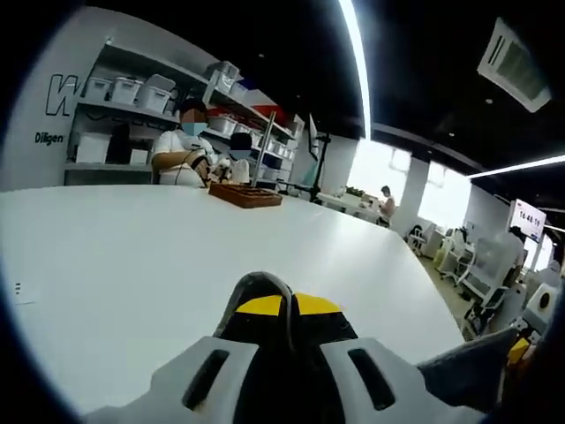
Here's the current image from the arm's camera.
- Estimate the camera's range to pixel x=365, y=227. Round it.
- Estimated at 111 centimetres.
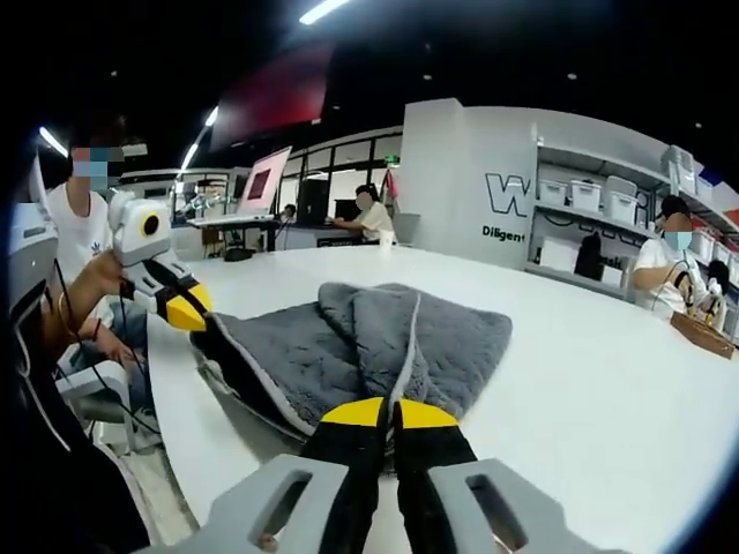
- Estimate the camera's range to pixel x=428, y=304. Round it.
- Estimated at 34 centimetres.
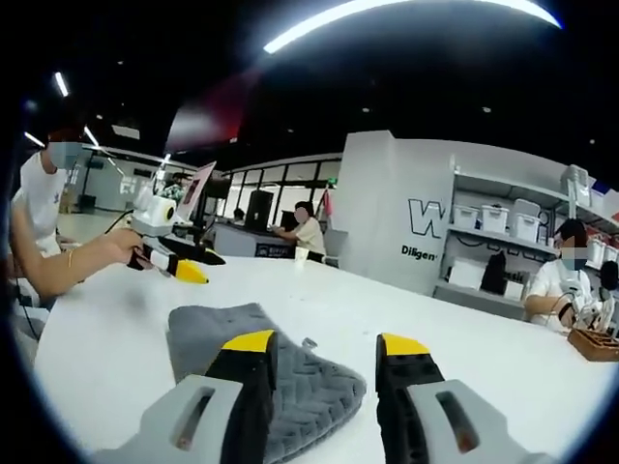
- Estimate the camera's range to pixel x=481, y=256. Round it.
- Estimated at 188 centimetres.
